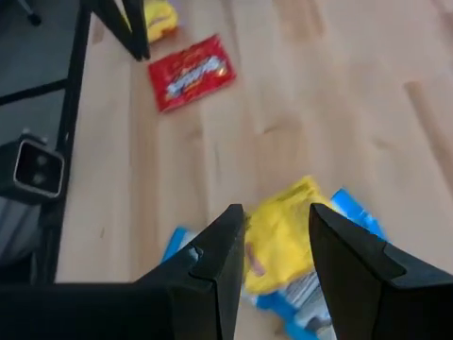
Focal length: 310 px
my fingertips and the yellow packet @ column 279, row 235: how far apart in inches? 3.6
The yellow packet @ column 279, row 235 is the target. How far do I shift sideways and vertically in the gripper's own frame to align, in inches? 0.2 right and 2.1 down
